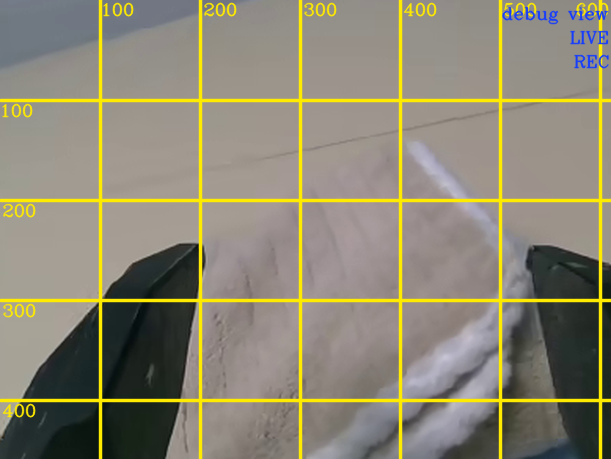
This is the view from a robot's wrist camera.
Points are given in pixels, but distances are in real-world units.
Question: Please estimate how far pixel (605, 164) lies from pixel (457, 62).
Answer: about 236 mm

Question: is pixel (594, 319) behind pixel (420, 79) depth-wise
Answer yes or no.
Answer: no

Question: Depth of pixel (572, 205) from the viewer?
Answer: about 380 mm

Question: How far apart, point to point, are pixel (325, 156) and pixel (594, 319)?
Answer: about 418 mm

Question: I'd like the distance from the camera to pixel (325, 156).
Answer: about 506 mm

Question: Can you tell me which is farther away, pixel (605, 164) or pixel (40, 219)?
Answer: pixel (40, 219)

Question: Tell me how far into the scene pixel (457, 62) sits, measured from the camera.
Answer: about 603 mm

